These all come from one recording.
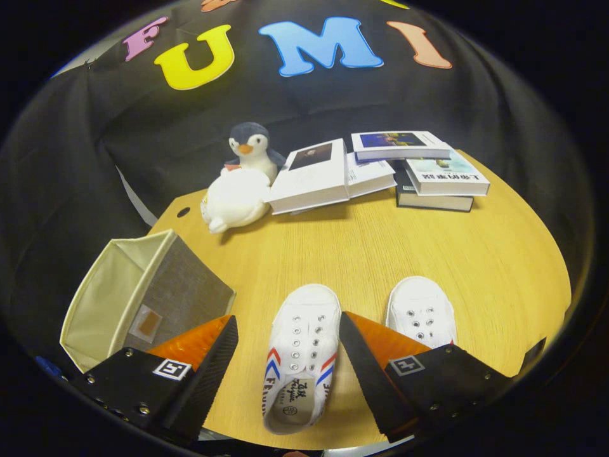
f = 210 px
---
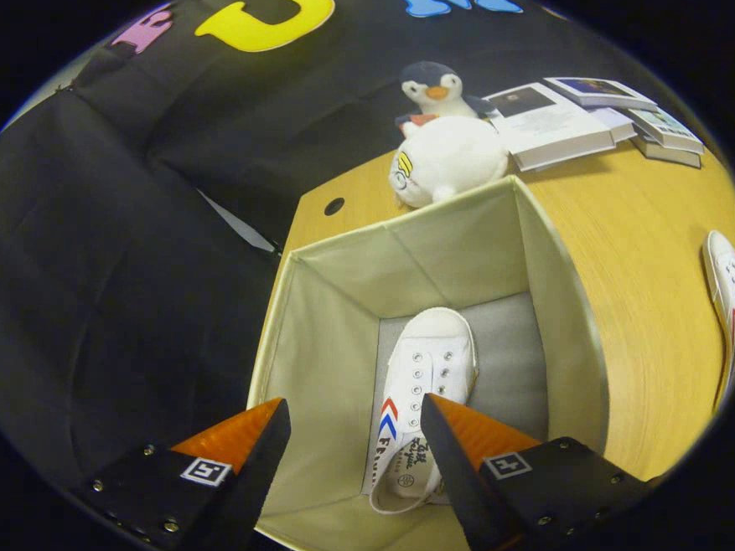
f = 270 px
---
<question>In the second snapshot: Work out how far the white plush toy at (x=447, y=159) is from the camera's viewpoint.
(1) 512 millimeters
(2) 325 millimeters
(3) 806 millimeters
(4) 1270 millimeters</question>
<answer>2</answer>
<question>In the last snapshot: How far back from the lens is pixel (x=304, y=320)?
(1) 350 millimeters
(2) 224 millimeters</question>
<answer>2</answer>
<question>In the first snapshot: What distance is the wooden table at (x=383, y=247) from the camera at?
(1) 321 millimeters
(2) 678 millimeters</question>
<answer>1</answer>
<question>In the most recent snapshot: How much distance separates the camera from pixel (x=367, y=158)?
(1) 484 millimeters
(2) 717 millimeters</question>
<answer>2</answer>
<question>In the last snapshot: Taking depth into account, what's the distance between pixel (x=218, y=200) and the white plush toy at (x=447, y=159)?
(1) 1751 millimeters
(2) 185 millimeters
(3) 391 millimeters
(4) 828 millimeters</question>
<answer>4</answer>
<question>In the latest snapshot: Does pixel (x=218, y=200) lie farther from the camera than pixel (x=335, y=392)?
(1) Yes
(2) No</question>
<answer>1</answer>
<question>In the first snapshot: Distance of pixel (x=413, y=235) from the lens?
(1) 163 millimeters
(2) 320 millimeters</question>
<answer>2</answer>
